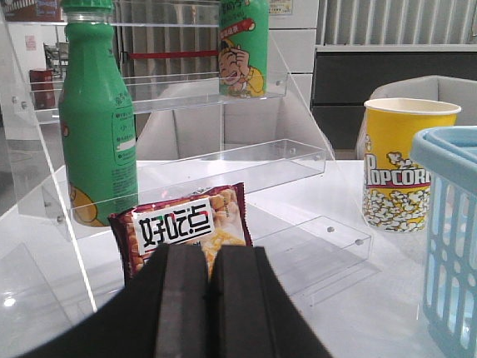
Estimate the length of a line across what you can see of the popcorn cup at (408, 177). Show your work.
Real size ≈ 19.7 cm
Edge pixels: (406, 232), (413, 98)
Size in the image = √((413 − 406)² + (232 − 98)²) = 134 px
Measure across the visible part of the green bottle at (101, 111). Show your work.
Real size ≈ 6.4 cm
Edge pixels: (59, 115), (133, 108)
Size in the image = √((133 − 59)² + (115 − 108)²) = 74 px
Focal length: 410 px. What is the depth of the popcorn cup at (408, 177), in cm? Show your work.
Distance = focal length × real size / size in the image = 410 × 19.7 / 134 = 60.3 cm
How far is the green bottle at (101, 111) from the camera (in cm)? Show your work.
Distance = focal length × real size / size in the image = 410 × 6.4 / 74 = 35.5 cm
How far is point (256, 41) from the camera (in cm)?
51.6
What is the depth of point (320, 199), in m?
0.719
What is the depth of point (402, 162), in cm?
55.6
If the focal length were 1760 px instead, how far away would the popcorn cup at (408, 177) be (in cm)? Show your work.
Distance = focal length × real size / size in the image = 1760 × 19.7 / 134 = 258.7 cm
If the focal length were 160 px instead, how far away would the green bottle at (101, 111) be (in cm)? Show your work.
Distance = focal length × real size / size in the image = 160 × 6.4 / 74 = 13.8 cm
